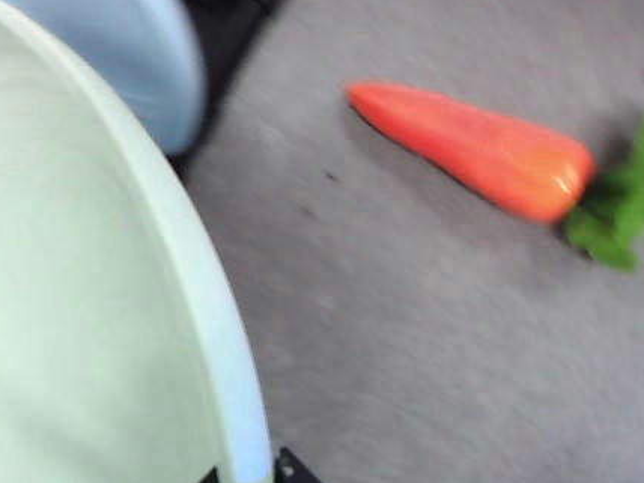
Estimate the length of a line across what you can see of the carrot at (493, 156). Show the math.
Actual size ≈ 13.3 cm
Endpoints: (353, 104), (582, 190)
Size in pixels = √((582 - 353)² + (190 - 104)²) = 245 px
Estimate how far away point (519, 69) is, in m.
0.369
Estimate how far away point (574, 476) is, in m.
0.327
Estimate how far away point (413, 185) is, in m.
0.377
